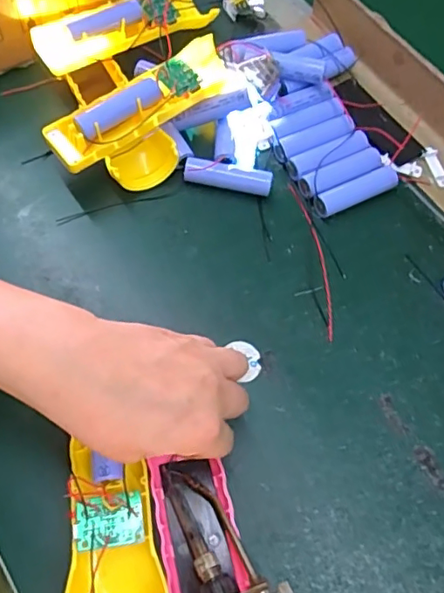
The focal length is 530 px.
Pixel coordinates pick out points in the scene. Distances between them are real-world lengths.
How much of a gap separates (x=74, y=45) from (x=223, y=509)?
34.6 centimetres

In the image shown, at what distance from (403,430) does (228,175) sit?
21.1 centimetres

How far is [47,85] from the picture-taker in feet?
1.409

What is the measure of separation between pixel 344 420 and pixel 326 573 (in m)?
0.087

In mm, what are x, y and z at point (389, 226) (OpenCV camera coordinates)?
(125, -53, 406)

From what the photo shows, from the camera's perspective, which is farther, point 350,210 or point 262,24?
point 262,24

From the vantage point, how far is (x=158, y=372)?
0.823ft

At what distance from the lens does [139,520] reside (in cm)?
29.4

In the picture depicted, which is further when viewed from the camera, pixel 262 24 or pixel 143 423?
pixel 262 24

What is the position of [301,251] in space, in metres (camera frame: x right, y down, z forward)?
(0.057, -0.034, 0.391)

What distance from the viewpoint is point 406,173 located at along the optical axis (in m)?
0.417

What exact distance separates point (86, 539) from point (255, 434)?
115 mm

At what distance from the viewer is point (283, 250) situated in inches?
15.39

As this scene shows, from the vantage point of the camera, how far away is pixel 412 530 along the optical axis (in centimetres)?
32.8

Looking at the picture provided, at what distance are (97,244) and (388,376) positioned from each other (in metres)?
0.221

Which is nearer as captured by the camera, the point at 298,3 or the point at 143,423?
the point at 143,423

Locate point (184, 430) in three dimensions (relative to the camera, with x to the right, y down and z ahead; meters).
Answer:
(-0.018, 0.062, 0.251)

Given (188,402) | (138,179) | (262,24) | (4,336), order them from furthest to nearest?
1. (262,24)
2. (138,179)
3. (188,402)
4. (4,336)

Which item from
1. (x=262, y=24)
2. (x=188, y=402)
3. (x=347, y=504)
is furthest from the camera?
(x=262, y=24)

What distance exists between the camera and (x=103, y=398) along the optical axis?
23.5 cm

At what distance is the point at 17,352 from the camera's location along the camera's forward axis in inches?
8.93

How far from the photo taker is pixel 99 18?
1.319ft

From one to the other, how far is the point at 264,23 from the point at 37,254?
0.296 m
